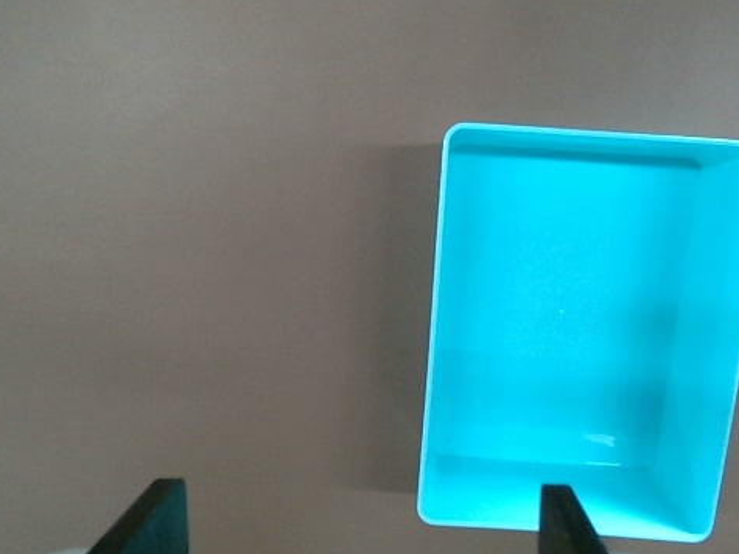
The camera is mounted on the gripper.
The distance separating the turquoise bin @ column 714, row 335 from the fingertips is 16.7 inches.
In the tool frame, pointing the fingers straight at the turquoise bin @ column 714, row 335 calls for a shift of 10.6 inches to the right and 1.1 inches down.
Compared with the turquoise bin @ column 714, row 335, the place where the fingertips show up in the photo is lower.
